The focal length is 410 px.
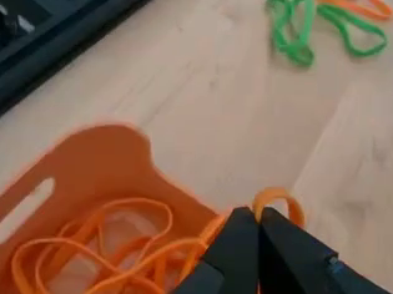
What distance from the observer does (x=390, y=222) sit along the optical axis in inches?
9.57

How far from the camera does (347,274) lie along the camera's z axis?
6.7cm

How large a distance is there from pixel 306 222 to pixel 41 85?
17.5 centimetres

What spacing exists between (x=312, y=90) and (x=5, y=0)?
62.1cm

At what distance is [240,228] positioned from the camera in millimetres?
90

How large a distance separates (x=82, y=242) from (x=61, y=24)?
0.437 ft

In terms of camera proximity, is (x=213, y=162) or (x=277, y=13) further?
(x=277, y=13)

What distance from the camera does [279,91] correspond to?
0.933 ft

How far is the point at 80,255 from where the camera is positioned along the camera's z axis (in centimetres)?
18.9

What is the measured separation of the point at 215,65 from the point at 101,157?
13.5 cm

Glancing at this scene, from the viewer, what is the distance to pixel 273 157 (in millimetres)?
251

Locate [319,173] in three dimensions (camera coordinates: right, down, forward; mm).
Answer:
(78, 17, 252)

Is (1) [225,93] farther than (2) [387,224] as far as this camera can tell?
Yes

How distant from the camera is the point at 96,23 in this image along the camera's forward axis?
10.27 inches

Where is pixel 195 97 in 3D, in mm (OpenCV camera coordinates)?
(0, -32, 265)

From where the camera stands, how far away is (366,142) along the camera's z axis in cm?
27.6

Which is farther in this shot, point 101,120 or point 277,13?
point 277,13
